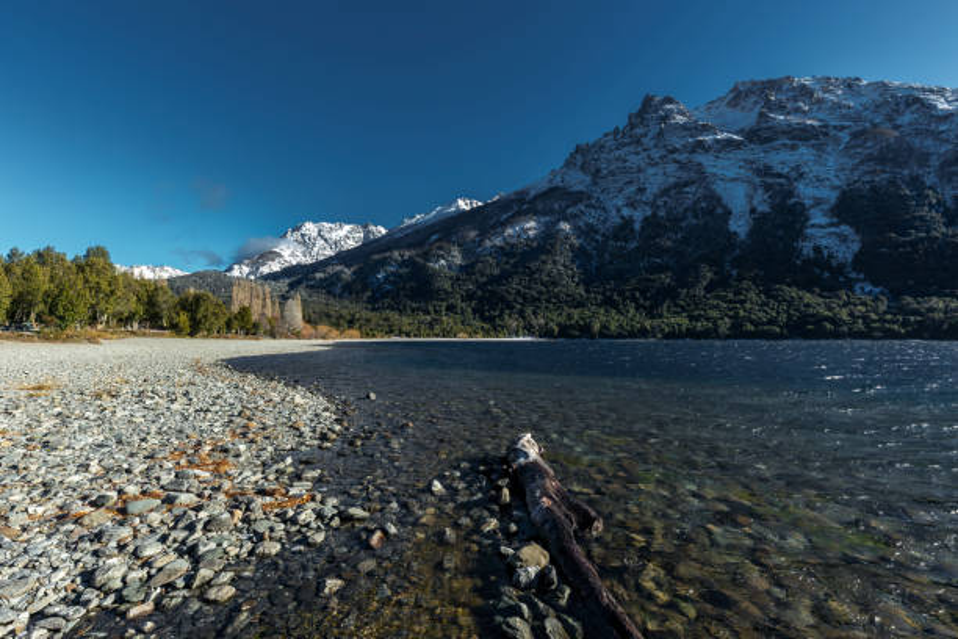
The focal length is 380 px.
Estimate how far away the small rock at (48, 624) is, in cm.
471.1
